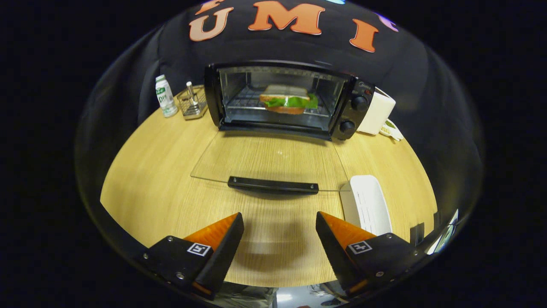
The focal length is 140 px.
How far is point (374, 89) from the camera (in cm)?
19.0
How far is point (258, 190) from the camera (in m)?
0.195
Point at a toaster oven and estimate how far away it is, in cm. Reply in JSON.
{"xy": [286, 100], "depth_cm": 25.8}
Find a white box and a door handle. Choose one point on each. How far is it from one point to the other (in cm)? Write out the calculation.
White box: pixel (378, 112), depth ≈ 30.3 cm
Door handle: pixel (273, 185), depth ≈ 19.4 cm
Offset across the image ≈ 35.4 cm
Depth offset = 30.3 - 19.4 = 10.9 cm
Total distance = √(offset across the image² + depth offset²) = √(35.4² + 10.9²) = 37.0 cm
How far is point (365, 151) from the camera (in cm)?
34.1
